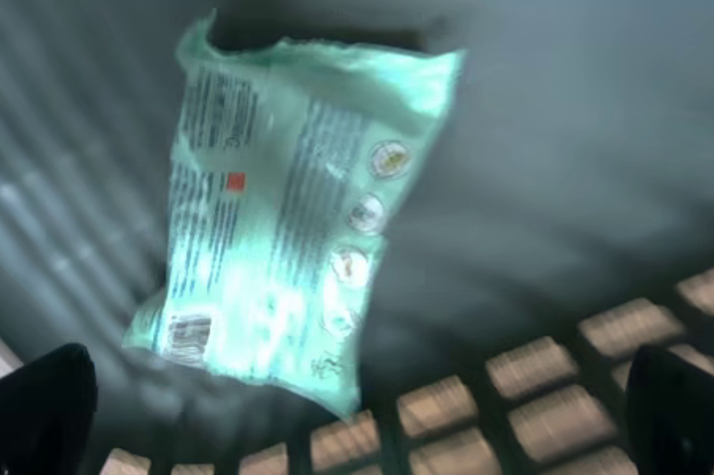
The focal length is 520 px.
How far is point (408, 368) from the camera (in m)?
0.197
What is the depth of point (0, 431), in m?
0.071
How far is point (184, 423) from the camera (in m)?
0.205
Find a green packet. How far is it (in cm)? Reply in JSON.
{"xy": [311, 117], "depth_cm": 14.7}
